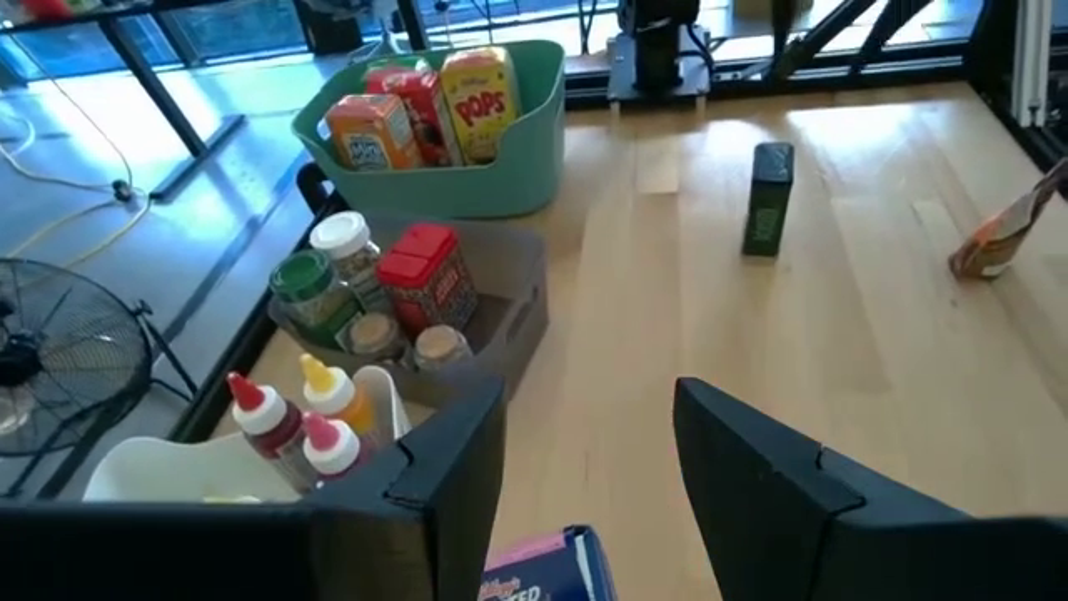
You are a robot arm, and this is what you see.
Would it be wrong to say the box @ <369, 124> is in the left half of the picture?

no

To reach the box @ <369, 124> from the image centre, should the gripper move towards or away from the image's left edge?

towards

